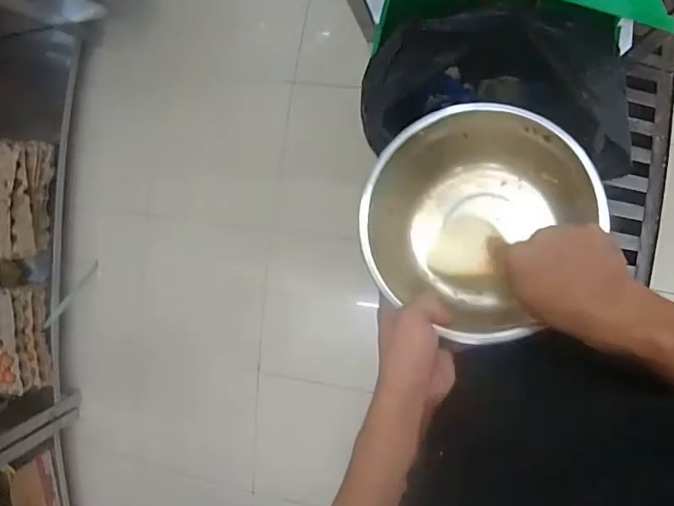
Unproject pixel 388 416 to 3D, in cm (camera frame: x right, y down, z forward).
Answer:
(4.2, 13.8, 42.9)

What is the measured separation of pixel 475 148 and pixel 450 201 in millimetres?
65

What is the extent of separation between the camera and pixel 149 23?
4.599ft

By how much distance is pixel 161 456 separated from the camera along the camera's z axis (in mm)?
1590

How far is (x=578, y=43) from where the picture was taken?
72.7 cm

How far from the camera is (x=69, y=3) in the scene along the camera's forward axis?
130.0 cm

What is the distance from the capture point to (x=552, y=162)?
1.643 ft

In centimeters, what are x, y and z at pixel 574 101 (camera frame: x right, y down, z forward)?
(36.4, -24.7, 74.4)

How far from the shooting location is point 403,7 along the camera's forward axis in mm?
765

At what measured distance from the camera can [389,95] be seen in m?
0.785

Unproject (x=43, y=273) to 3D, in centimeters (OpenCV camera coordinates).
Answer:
(-96.9, 3.9, 153.1)

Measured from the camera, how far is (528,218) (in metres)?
0.539

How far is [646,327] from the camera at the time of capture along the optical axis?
0.323 meters
